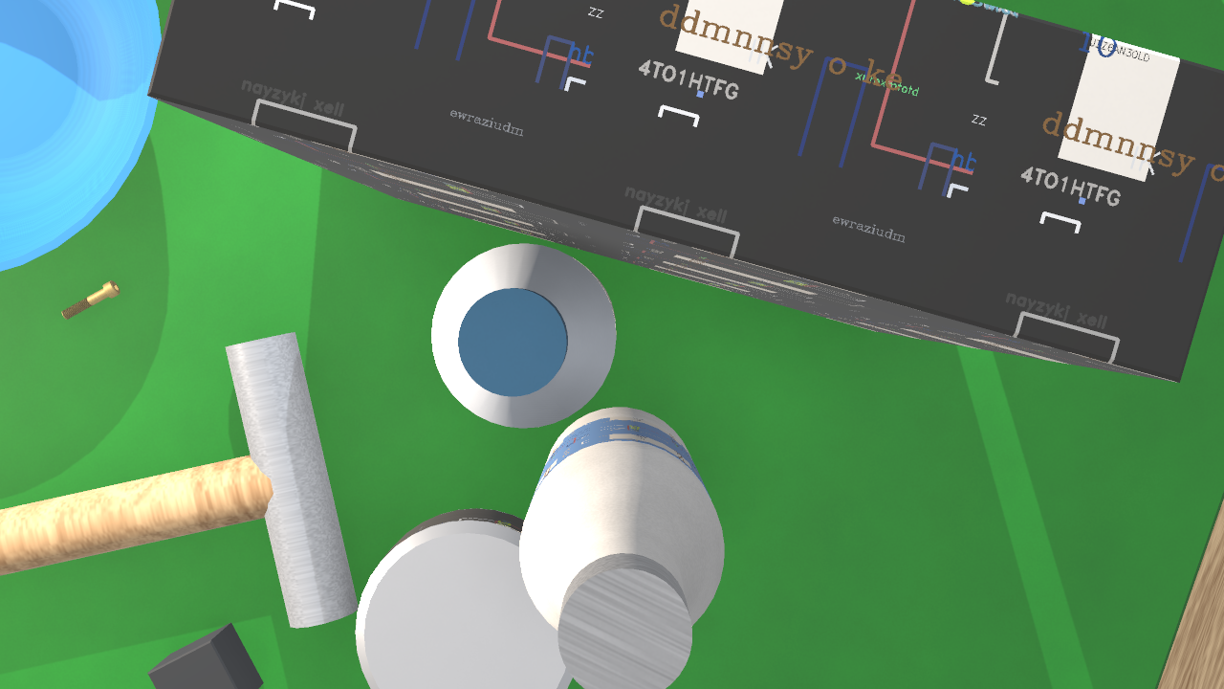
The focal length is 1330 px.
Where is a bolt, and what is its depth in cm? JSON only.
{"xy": [93, 300], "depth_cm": 51.7}
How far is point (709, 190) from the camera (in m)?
0.24
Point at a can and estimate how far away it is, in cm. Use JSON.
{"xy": [456, 611], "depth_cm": 49.2}
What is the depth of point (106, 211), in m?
0.52
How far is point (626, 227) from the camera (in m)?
0.24
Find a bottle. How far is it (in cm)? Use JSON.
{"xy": [524, 335], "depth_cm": 36.6}
